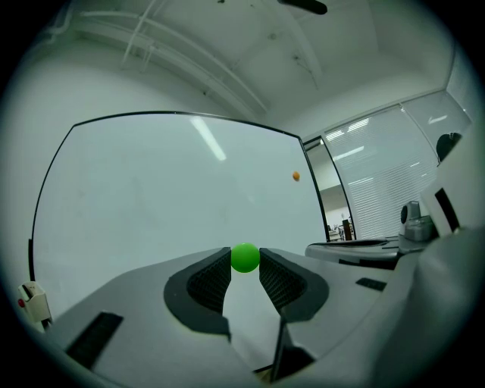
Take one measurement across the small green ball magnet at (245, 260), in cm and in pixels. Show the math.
Actual size: about 2.7 cm
Edge pixels: (245, 242), (245, 273)
Size in the image = 273 - 242 = 31 px
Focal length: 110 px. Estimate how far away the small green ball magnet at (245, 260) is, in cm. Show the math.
Distance = focal length * actual size / size in the image = 110 * 2.7 / 31 = 9.6 cm
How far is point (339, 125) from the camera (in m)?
1.077
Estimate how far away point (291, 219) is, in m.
0.322
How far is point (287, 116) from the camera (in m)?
1.655
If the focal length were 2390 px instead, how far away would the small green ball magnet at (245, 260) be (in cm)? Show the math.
Distance = focal length * actual size / size in the image = 2390 * 2.7 / 31 = 208.2 cm
